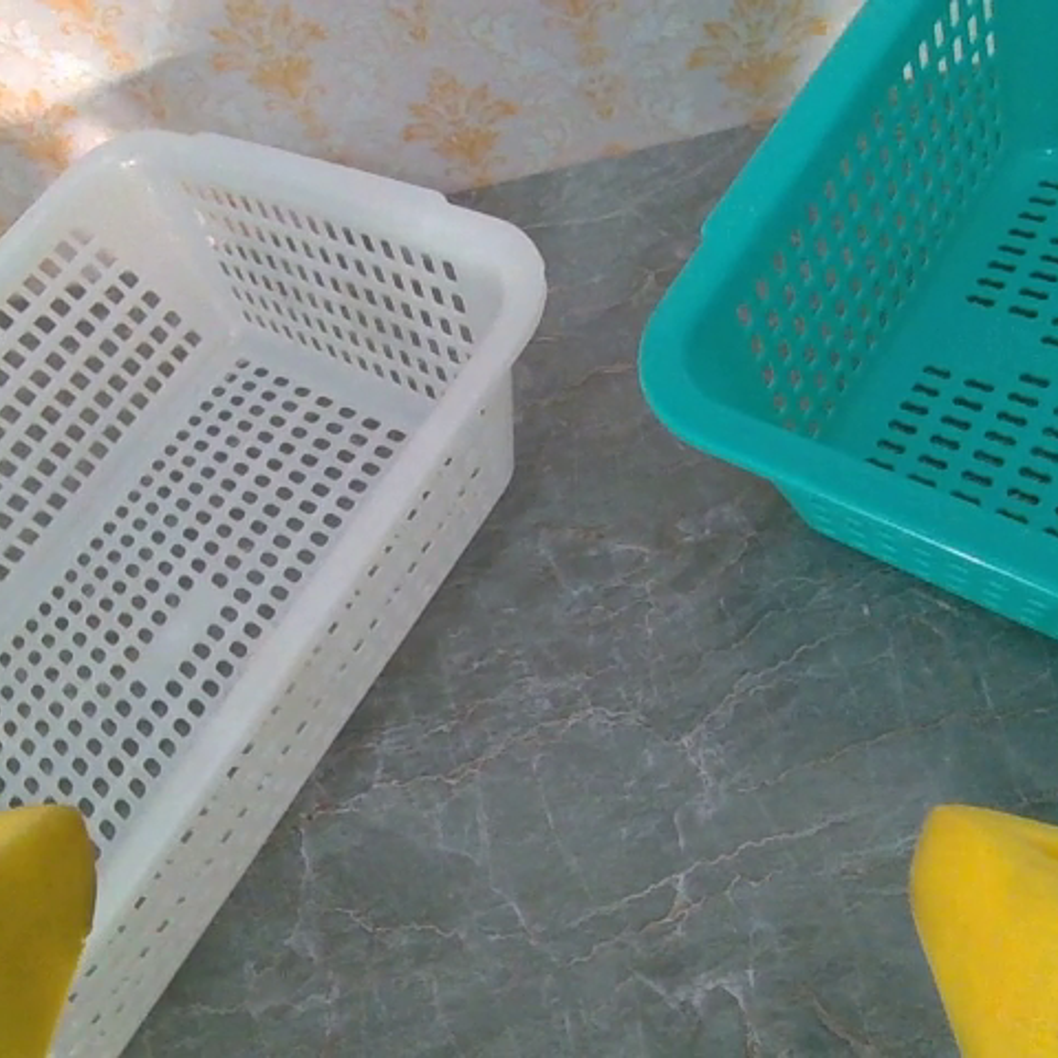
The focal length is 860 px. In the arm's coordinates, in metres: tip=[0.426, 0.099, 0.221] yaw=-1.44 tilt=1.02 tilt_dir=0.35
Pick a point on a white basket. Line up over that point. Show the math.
White basket: pixel (210, 450)
Where the gripper would land: (725, 956)
Offset right in the picture ~ -0.213 m
Offset up in the picture ~ 0.220 m
Picture right, in the arm's axes = (cos(yaw), sin(yaw)) = (cos(-1.44), sin(-1.44)) = (0.130, -0.991)
Picture up, in the arm's axes = (-sin(yaw), cos(yaw)) = (0.991, 0.130)
Move = offset right * picture right + offset up * picture up = -0.213 * (0.130, -0.991) + 0.220 * (0.991, 0.130) = (0.190, 0.240) m
New position = tip + move = (0.426, 0.099) + (0.190, 0.240) = (0.616, 0.339) m
Distance to move = sqrt(0.190**2 + 0.240**2) = 0.306 m
Lined up to begin with (within 0.02 m)? 0.306 >= 0.02, so no
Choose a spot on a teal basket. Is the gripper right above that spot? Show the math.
Teal basket: pixel (924, 320)
Where the gripper would land: (725, 956)
Offset right in the picture ~ 0.103 m
Offset up in the picture ~ 0.215 m
Picture right, in the arm's axes = (cos(yaw), sin(yaw)) = (cos(-1.44), sin(-1.44)) = (0.130, -0.991)
Picture up, in the arm's axes = (-sin(yaw), cos(yaw)) = (0.991, 0.130)
Move = offset right * picture right + offset up * picture up = 0.103 * (0.130, -0.991) + 0.215 * (0.991, 0.130) = (0.226, -0.074) m
New position = tip + move = (0.426, 0.099) + (0.226, -0.074) = (0.652, 0.025) m
Distance to move = sqrt(0.226**2 + (-0.074)**2) = 0.238 m
Lined up (within 0.02 m)? 0.238 >= 0.02, so no
